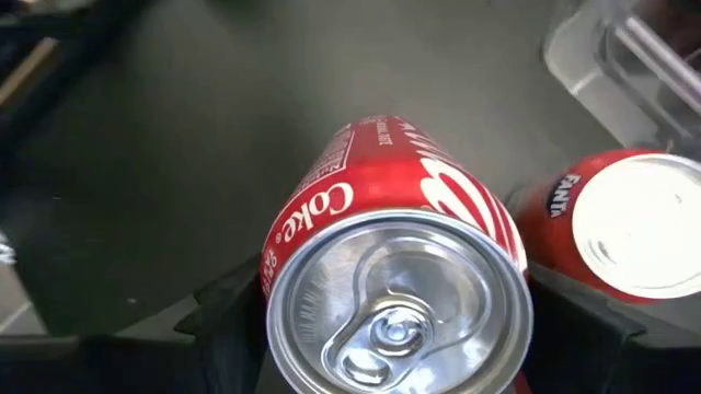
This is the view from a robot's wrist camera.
1. Consider two claims. First: the Fanta can at x=630, y=222 is farther from the lens than the tilted Coke can at x=397, y=266. Second: the tilted Coke can at x=397, y=266 is farther from the lens than the Fanta can at x=630, y=222. Which one is wrong, the second claim or the first claim? Answer in JSON.
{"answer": "the second claim"}
2. If a function returns true when its first argument is farther from the camera, does `check(the Fanta can at x=630, y=222, the tilted Coke can at x=397, y=266)` return true? Answer in JSON.
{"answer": "yes"}
3. If a plate must go to the right of both the tilted Coke can at x=397, y=266 and the Fanta can at x=630, y=222 in the image, which one must it go beside, the tilted Coke can at x=397, y=266 or the Fanta can at x=630, y=222? Answer in JSON.
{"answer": "the Fanta can"}
4. If this photo were printed on thin paper and viewed through the back against a light, would the Fanta can at x=630, y=222 appear to the right or left of the tilted Coke can at x=397, y=266? Answer in JSON.
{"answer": "left"}
